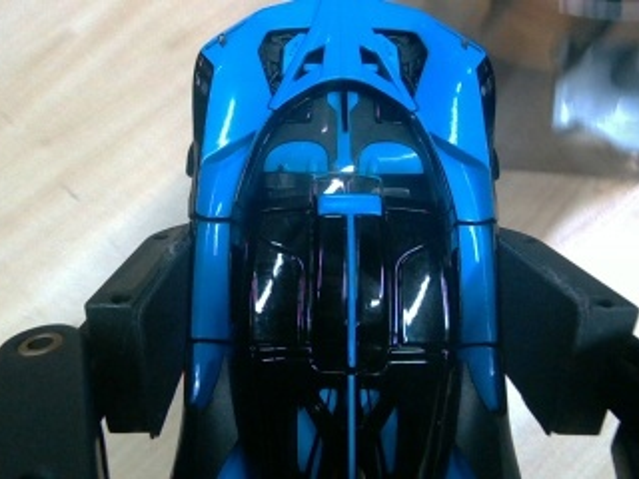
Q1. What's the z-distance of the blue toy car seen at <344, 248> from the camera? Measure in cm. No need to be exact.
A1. 8

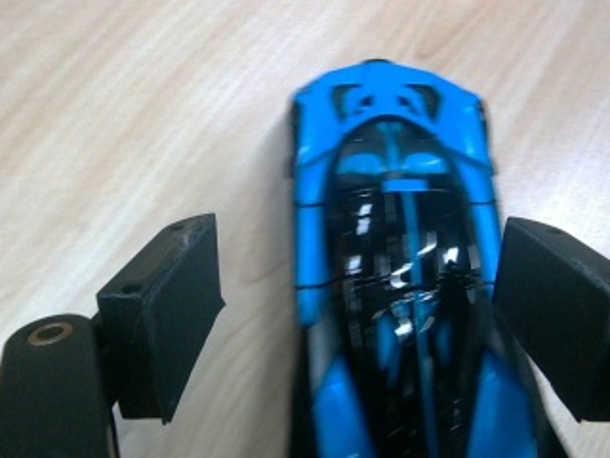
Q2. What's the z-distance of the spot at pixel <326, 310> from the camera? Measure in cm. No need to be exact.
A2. 11

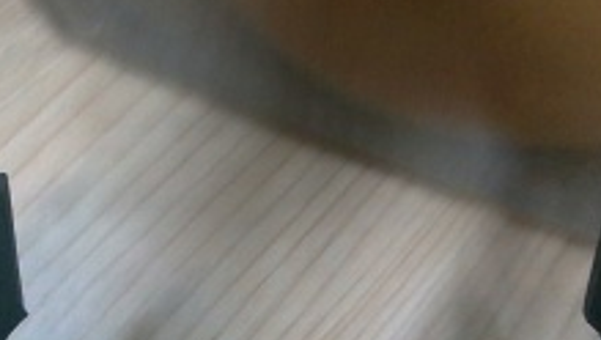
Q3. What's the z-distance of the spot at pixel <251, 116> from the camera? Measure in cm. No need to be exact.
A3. 14

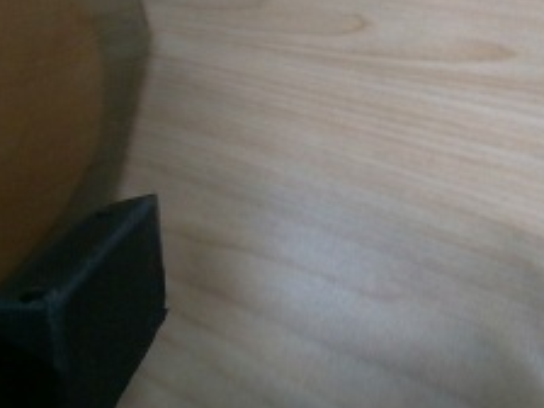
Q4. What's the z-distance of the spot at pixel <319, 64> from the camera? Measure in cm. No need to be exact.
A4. 18

